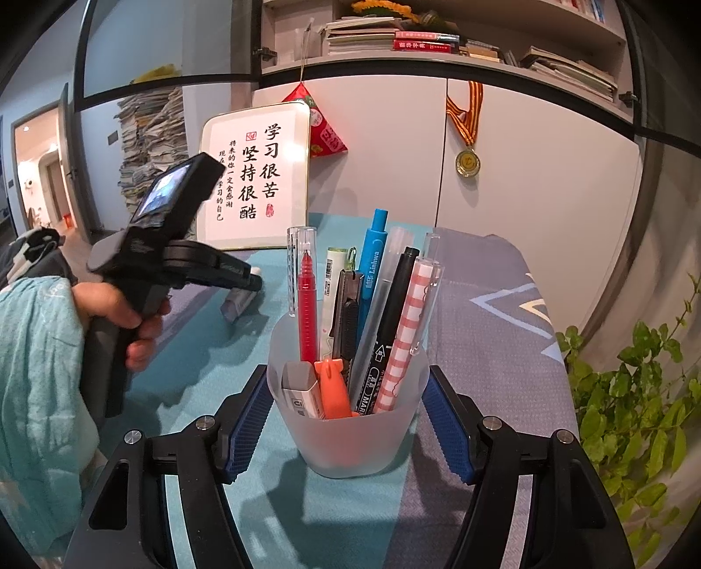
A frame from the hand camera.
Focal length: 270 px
Give the pixel coordinates of a framed calligraphy board. Format: JSON
Answer:
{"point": [254, 180]}
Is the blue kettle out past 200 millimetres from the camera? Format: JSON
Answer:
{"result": null}
